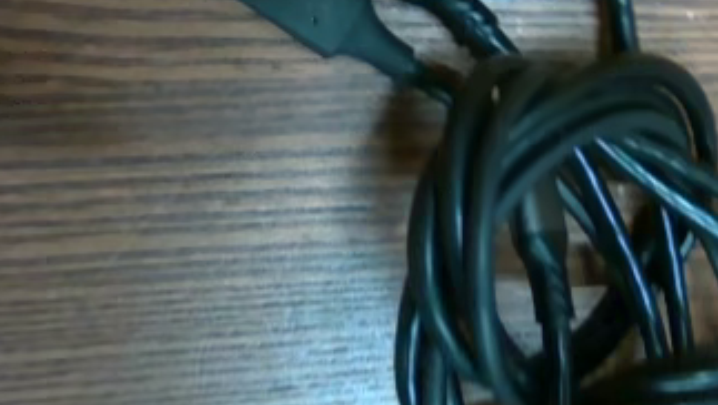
From where the picture was taken, point (x=101, y=399) is about 0.159 metres away.
The estimated depth of point (x=374, y=27) from the camera is 0.129 metres.
Point (x=541, y=390) is at a depth of 0.121 metres.
The camera's distance to point (x=479, y=78) comes out to 0.112 metres.
From the camera's viewpoint, the farther of point (x=696, y=87) and point (x=332, y=319) is point (x=332, y=319).
From the lens, point (x=285, y=152) is about 0.142 metres away.
